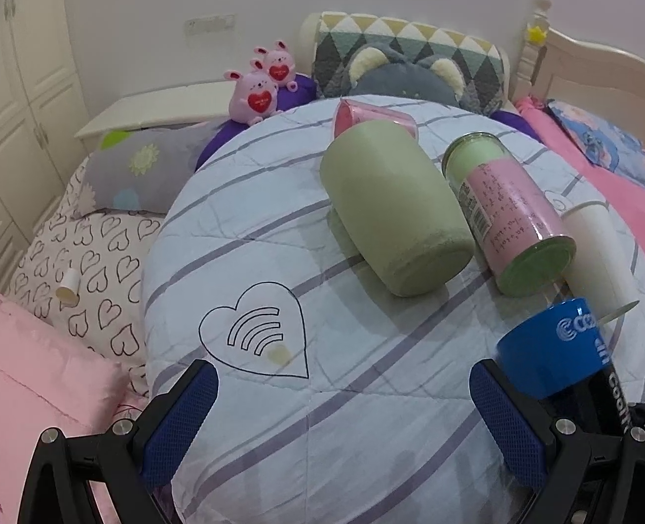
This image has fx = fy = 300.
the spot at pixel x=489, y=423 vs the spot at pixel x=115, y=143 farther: the spot at pixel x=115, y=143
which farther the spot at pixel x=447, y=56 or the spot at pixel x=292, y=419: the spot at pixel x=447, y=56
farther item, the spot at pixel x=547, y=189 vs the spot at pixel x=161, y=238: the spot at pixel x=547, y=189
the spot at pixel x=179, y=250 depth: 8 in
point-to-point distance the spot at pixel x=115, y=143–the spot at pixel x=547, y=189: 49 in
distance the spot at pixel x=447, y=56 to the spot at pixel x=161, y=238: 41 in
